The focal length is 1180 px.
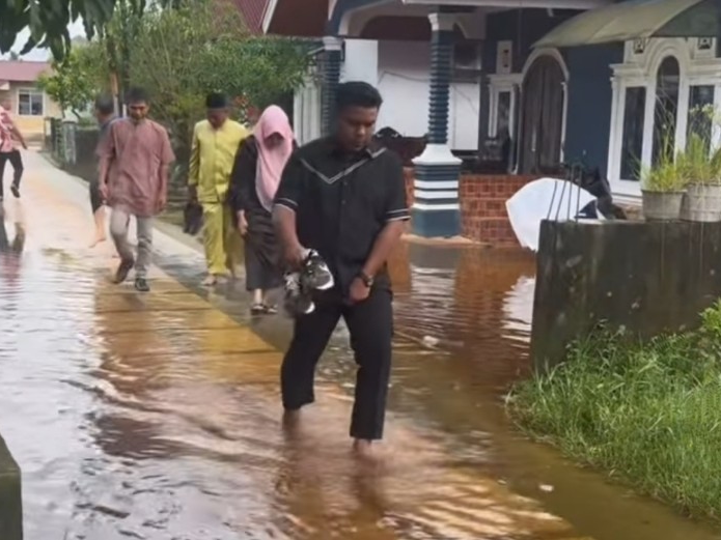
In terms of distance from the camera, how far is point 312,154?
5314mm

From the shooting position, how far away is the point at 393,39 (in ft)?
60.9

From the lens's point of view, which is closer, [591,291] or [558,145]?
[591,291]

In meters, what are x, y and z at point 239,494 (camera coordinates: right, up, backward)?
(-0.49, -0.91, -4.79)

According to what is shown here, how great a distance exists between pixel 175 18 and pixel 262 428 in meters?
14.8

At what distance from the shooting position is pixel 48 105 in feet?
224

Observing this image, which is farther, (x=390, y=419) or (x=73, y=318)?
(x=73, y=318)

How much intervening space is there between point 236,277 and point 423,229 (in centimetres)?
446

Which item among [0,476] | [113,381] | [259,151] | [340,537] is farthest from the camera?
[259,151]

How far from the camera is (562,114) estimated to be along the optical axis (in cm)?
1556

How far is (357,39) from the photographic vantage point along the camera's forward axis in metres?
19.1

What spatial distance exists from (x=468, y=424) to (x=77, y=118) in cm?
2834

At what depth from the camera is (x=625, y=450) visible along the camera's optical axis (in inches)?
206

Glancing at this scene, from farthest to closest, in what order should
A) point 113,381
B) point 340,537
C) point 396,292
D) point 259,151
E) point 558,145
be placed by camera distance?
point 558,145 > point 396,292 > point 259,151 > point 113,381 > point 340,537

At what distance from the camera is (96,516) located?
14.9 feet

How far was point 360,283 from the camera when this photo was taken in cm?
516

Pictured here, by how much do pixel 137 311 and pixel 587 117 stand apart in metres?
7.82

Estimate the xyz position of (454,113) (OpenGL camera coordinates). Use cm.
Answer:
(160, 265, -1999)

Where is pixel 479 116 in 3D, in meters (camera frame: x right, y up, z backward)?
(1.85, 2.38, -18.35)

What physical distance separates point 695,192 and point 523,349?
1.80 metres

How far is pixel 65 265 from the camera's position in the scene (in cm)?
1095

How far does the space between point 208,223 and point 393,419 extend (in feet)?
13.4
